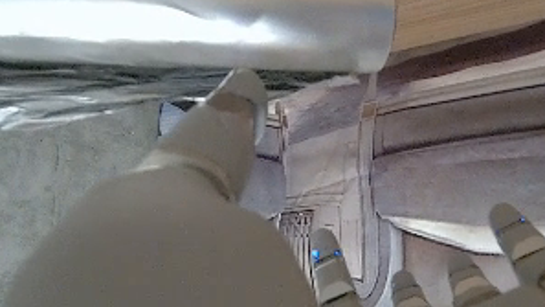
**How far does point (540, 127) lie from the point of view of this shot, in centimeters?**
37.9

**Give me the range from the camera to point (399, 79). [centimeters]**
54.2

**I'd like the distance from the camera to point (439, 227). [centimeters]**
45.4

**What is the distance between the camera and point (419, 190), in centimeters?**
47.5

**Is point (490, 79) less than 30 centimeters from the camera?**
no

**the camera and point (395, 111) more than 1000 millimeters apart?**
no

